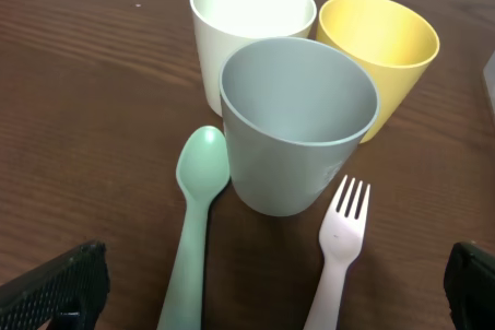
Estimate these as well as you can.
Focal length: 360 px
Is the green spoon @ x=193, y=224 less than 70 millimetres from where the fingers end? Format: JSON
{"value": false}
